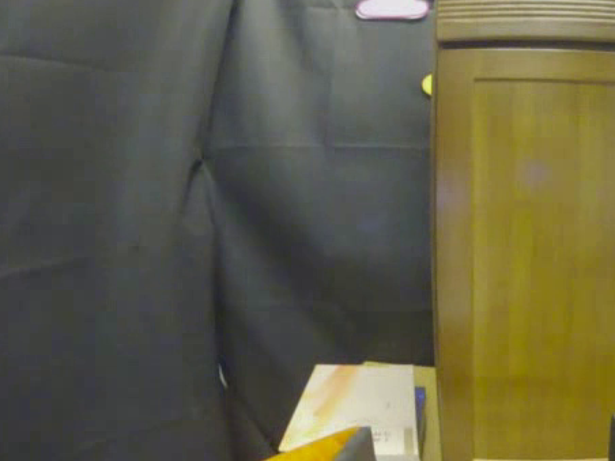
Q: Let me know the depth of the spot at (554, 157).
A: 34.2cm
Q: Report the depth value at the spot at (177, 314).
A: 88.3cm
Q: Please report the distance between the lens and the spot at (208, 207).
A: 99.5cm
Q: Please tell me whether the spot at (423, 193) or the spot at (120, 132) is farther from the camera.
A: The spot at (423, 193)
